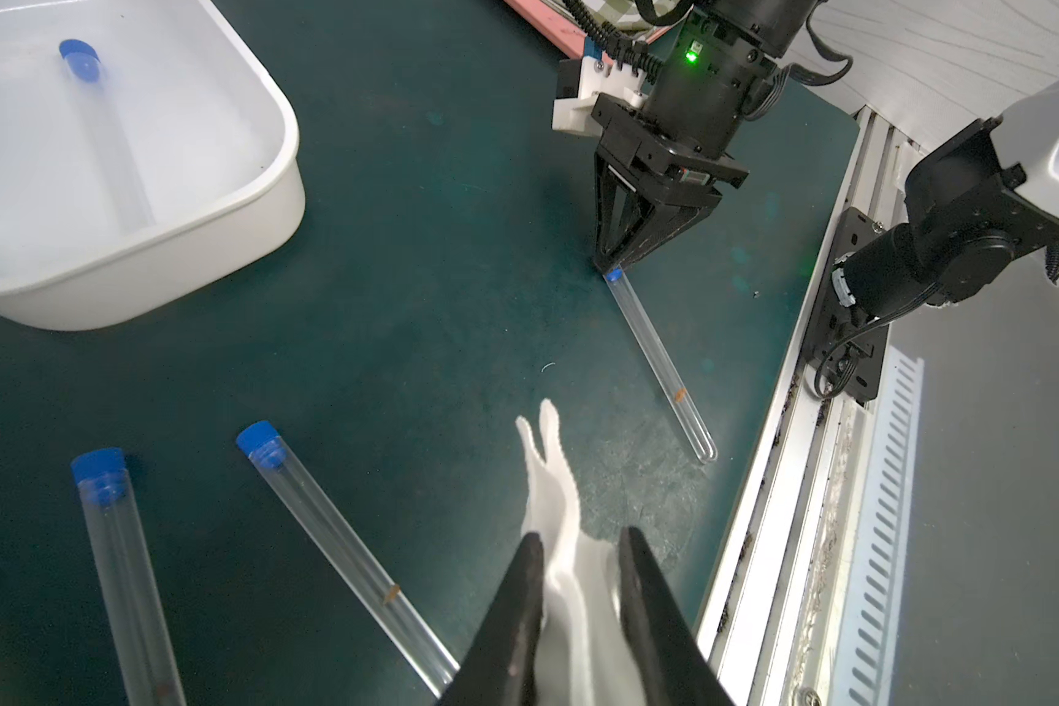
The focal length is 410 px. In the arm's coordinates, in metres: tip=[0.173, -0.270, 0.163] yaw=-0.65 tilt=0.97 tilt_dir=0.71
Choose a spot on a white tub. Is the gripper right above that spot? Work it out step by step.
White tub: pixel (202, 109)
Spot straight below the gripper: (582, 558)
Offset right in the image ≈ -0.218 m
Offset up in the image ≈ 0.245 m
Image right, in the arm's axes = (cos(yaw), sin(yaw)) = (cos(-0.65), sin(-0.65)) = (0.796, -0.605)
Image up, in the arm's axes = (-sin(yaw), cos(yaw)) = (0.605, 0.796)
Move = offset right * image right + offset up * image up = -0.218 * (0.796, -0.605) + 0.245 * (0.605, 0.796) = (-0.025, 0.327) m
Target = tip + move = (0.173, -0.270) + (-0.025, 0.327) = (0.148, 0.057) m
Length of the move = sqrt((-0.025)^2 + 0.327^2) = 0.328 m
Lined up (within 0.02 m)? 0.328 >= 0.02, so no
